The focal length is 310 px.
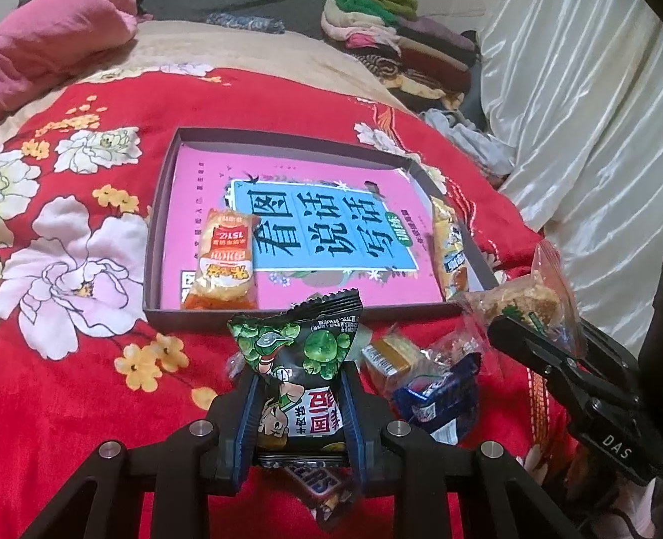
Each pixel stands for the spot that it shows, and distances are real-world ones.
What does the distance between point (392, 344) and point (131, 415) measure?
163mm

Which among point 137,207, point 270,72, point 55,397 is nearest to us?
point 55,397

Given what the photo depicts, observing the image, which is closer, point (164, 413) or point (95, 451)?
point (95, 451)

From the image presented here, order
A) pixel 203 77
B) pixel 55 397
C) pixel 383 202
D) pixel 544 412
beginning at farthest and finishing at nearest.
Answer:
pixel 203 77
pixel 383 202
pixel 544 412
pixel 55 397

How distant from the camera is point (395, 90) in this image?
146.2 cm

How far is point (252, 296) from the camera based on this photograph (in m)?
0.18

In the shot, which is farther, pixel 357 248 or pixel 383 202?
pixel 383 202

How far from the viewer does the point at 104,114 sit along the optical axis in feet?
0.97

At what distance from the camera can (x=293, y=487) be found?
0.447 ft

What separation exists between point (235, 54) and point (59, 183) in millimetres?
734

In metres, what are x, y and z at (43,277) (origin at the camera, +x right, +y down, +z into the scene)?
(-0.211, 0.001, 0.155)

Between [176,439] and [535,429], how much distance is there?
30.3 centimetres

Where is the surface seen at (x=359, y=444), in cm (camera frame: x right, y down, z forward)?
(0.8, 4.6, 7.3)

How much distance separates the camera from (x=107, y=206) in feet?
0.62

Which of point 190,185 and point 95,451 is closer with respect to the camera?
point 95,451

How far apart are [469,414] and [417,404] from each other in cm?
5.2

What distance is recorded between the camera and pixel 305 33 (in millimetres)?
1513

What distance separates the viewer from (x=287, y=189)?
301 millimetres

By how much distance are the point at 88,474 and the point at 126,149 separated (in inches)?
11.86

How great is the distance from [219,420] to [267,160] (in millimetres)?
298

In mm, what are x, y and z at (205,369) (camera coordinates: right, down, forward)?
(-72, 57, 160)

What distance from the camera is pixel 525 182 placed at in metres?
1.28

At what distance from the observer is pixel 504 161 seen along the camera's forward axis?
52.05 inches
